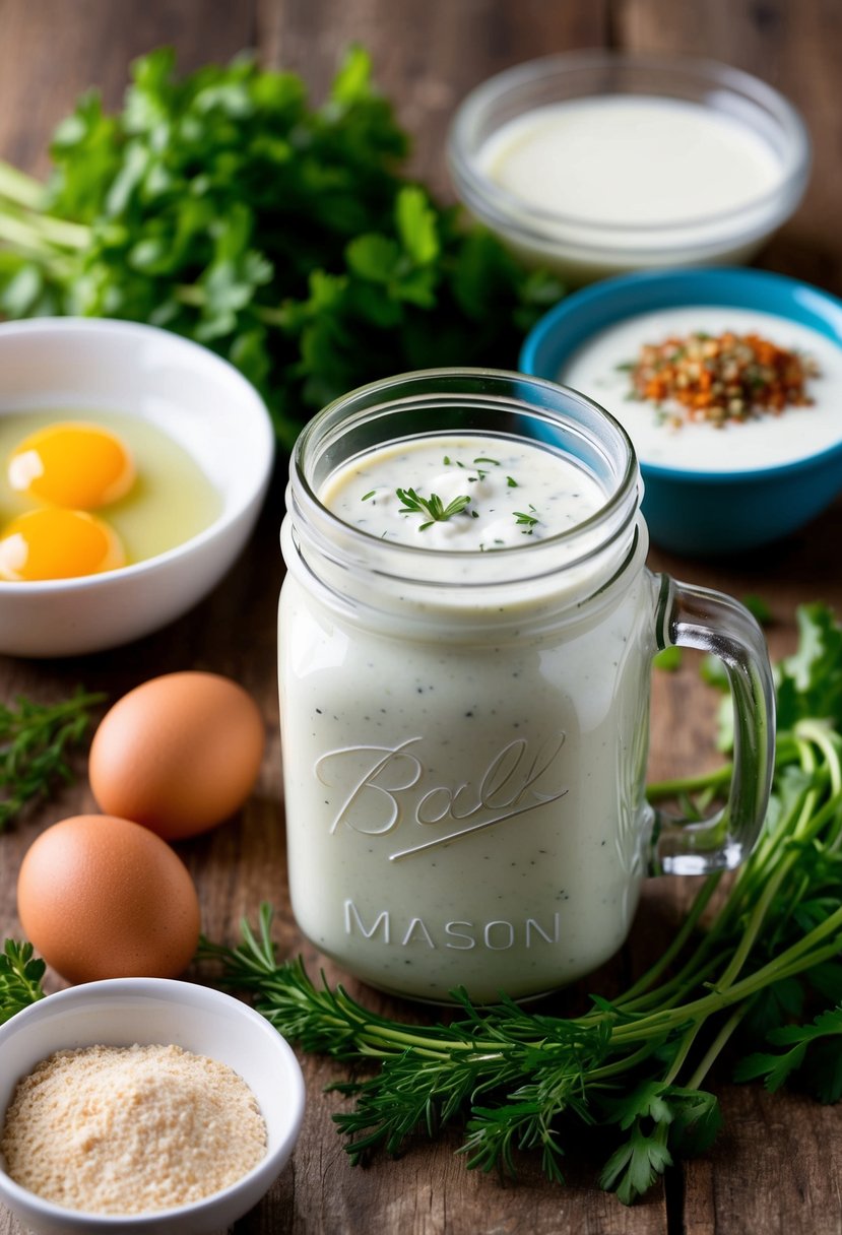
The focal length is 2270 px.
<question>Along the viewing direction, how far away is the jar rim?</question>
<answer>53.0 centimetres</answer>
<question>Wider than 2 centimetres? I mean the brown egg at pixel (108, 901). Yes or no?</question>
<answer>yes</answer>
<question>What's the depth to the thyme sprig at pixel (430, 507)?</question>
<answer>49.5 centimetres</answer>
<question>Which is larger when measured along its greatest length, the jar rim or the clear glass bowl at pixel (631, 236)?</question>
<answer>the clear glass bowl</answer>
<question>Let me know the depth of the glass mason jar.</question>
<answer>48.6 centimetres</answer>
